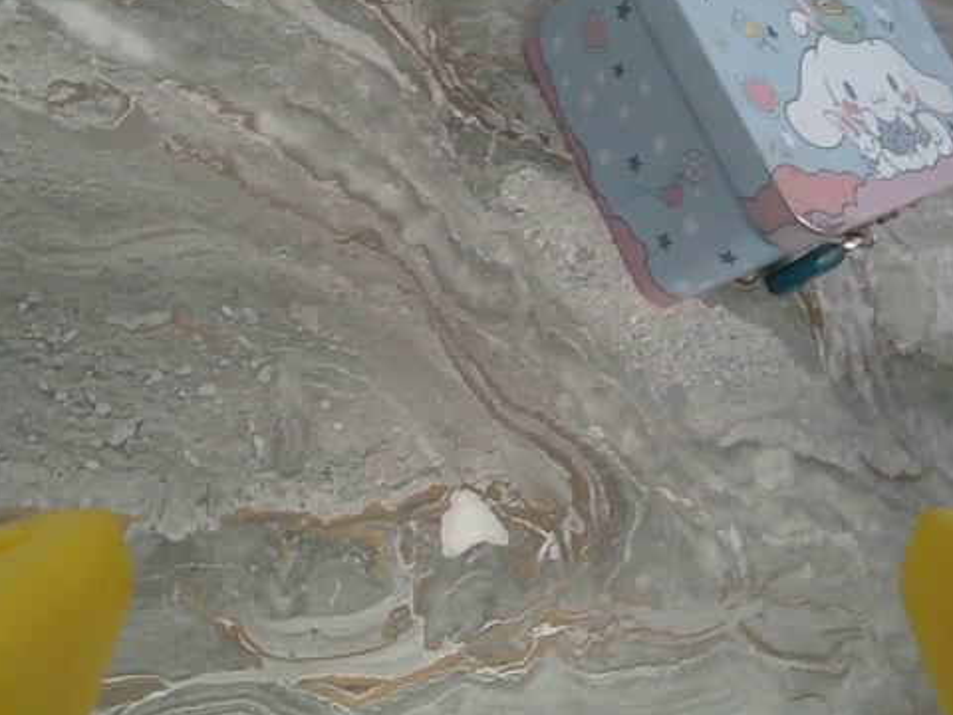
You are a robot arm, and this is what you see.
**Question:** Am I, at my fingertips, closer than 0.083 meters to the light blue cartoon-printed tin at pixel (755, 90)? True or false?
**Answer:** False

